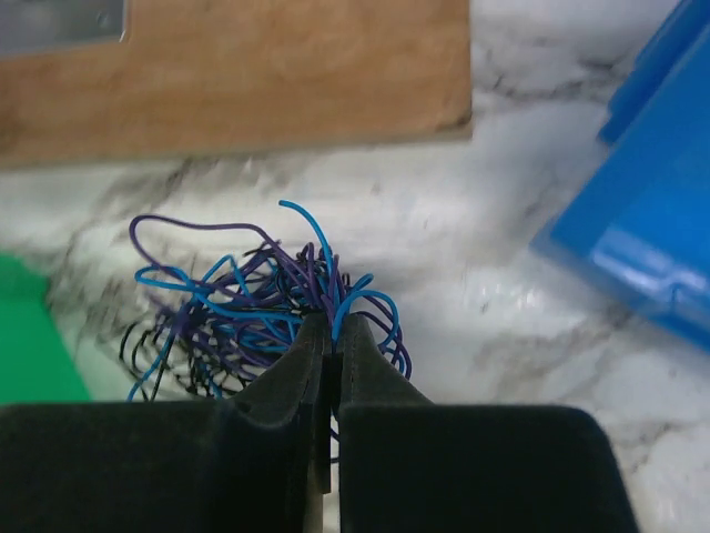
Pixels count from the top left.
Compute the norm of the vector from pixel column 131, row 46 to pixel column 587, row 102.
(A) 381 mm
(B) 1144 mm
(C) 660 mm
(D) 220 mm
D

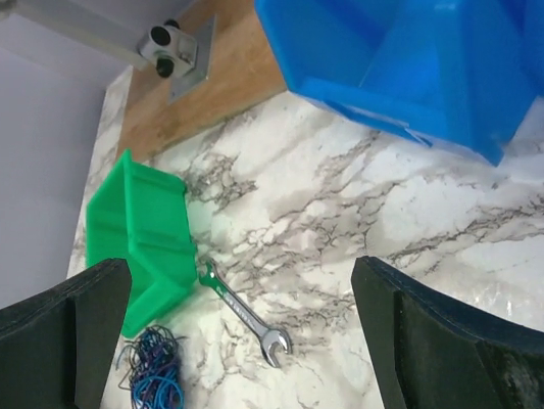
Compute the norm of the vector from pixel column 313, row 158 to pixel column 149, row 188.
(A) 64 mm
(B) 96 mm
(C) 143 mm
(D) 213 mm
D

